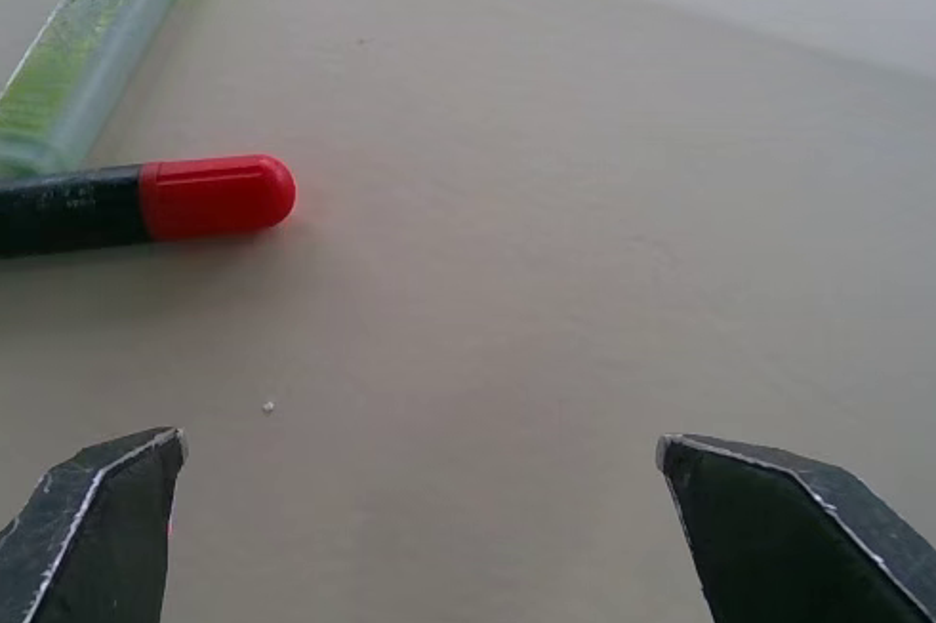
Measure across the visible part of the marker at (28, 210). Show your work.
Physical size: about 1.8 cm
Edges: (26, 179), (33, 255)
Size in the image = sqrt((33 - 26)^2 + (255 - 179)^2) = 76 px
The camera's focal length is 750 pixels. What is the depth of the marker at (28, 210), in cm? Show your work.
Depth = focal length * physical size / size in the image = 750 * 1.8 / 76 = 17.8 cm
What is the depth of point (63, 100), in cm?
19.7
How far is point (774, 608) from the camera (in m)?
0.075
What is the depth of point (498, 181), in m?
0.187
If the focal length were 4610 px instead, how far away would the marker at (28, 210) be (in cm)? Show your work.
Depth = focal length * physical size / size in the image = 4610 * 1.8 / 76 = 109.2 cm
